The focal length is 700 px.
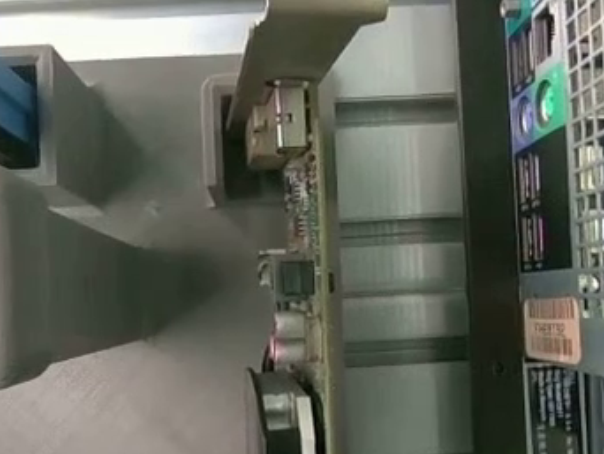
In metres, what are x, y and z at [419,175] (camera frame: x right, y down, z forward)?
(0.039, -0.016, 0.236)

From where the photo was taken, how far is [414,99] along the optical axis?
0.782ft

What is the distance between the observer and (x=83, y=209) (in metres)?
0.222

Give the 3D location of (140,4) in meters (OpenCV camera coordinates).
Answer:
(-0.054, -0.073, 0.239)

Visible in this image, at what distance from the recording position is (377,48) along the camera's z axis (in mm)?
240

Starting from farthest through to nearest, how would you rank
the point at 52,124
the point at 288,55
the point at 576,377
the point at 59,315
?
the point at 576,377, the point at 52,124, the point at 288,55, the point at 59,315

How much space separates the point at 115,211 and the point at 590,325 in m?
0.146

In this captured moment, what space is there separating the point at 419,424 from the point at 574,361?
0.219 ft

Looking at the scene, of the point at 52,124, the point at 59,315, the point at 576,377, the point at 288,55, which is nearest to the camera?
the point at 59,315

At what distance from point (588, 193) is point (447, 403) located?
9.0cm

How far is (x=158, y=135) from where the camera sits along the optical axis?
23.0 cm

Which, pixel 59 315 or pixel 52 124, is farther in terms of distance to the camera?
pixel 52 124

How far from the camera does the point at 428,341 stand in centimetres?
23.0

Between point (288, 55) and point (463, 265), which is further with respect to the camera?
point (463, 265)

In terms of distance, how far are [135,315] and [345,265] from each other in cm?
7.1

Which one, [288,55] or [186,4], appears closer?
[288,55]

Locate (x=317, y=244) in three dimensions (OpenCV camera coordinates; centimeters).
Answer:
(0.3, 0.4, 15.0)

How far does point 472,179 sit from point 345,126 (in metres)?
0.047

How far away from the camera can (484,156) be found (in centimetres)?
21.9

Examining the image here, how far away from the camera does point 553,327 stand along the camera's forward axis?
0.625 feet

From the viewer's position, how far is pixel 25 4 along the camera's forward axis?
9.37 inches

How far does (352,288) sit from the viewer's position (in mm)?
233
